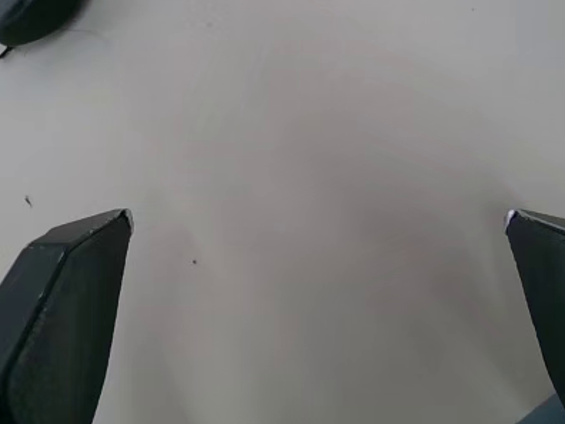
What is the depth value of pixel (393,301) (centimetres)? 10.7 cm
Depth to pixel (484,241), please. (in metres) 0.107 m
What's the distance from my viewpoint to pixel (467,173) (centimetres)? 11.2 cm
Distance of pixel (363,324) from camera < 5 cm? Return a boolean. false
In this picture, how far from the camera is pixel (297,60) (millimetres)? 135 mm
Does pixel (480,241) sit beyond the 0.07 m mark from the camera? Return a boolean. true
